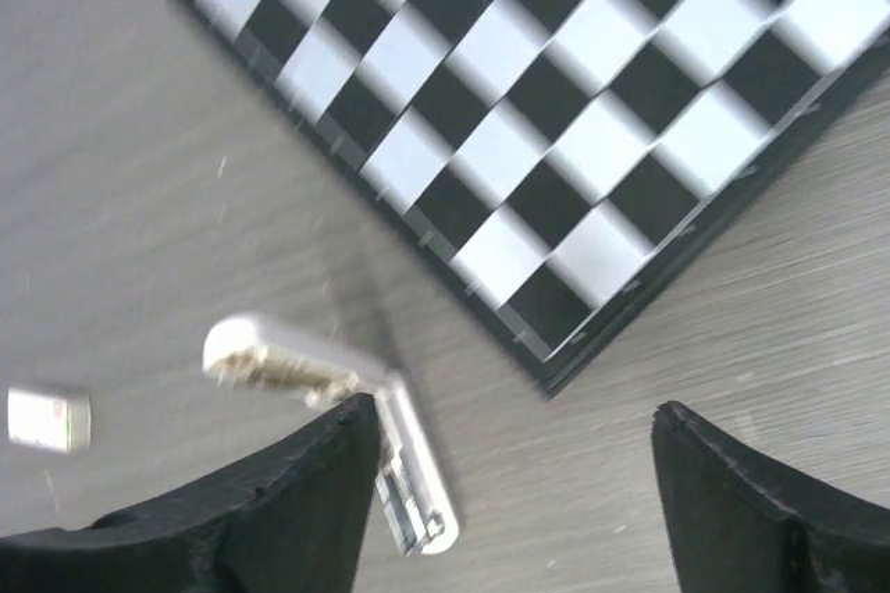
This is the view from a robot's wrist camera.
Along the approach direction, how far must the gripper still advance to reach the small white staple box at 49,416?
About 5.5 in.
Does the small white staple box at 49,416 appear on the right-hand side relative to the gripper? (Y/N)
N
